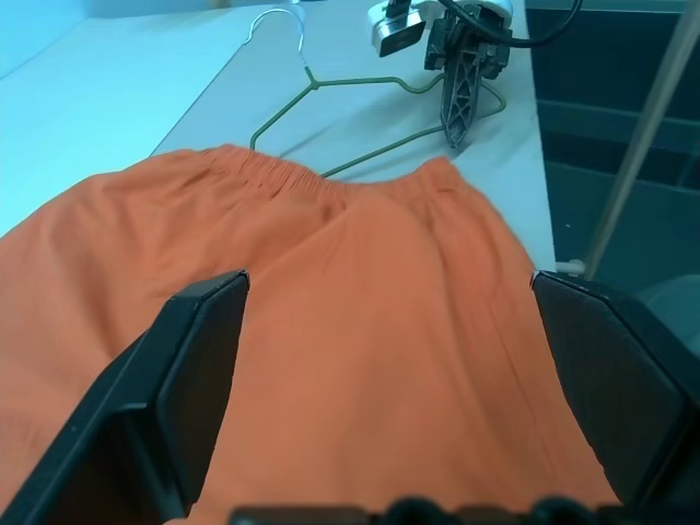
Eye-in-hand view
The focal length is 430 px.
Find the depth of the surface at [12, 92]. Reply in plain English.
The depth is 60.6 cm.

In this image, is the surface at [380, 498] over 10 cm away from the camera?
yep

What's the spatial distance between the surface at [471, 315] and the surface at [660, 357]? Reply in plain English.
Somewhere around 19.6 cm.

